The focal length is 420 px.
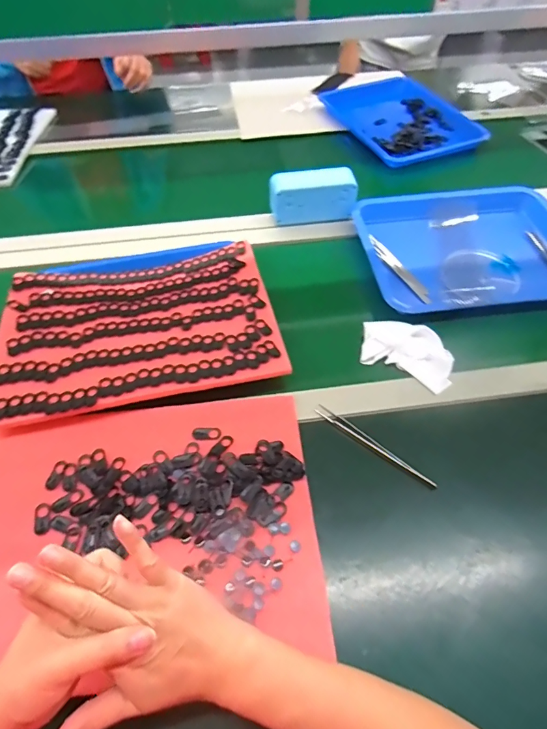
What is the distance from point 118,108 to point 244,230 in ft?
2.19

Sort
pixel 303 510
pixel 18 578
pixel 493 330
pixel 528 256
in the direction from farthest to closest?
pixel 493 330 > pixel 528 256 > pixel 303 510 > pixel 18 578

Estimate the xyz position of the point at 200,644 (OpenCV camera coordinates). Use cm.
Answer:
(-5.2, 20.0, 30.2)

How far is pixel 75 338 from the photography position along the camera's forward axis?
1.792 feet

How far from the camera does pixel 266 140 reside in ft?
3.12

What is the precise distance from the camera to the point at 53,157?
3.026ft

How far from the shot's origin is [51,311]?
0.57 m

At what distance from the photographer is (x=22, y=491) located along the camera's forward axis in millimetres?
437

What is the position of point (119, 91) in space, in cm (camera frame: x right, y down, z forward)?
(-39.9, -70.8, 109.3)

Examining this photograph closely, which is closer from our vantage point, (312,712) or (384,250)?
(312,712)

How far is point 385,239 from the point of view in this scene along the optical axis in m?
0.70

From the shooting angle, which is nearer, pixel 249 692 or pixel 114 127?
pixel 249 692

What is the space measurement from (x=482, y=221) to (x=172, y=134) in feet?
2.30

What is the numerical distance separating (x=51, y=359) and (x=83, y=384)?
0.216 feet

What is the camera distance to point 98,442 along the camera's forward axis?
1.536ft

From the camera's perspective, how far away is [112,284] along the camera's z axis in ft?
2.06

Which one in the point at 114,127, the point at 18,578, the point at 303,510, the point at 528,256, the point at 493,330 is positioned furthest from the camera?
the point at 493,330

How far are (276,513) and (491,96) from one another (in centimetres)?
135.2

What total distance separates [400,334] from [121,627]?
43.6 cm

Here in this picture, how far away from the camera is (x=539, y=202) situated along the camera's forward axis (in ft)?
2.39

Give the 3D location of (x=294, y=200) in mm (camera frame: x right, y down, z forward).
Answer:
(34, -272, 698)

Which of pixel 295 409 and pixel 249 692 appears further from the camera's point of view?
pixel 295 409

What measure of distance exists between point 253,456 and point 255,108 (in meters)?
0.92
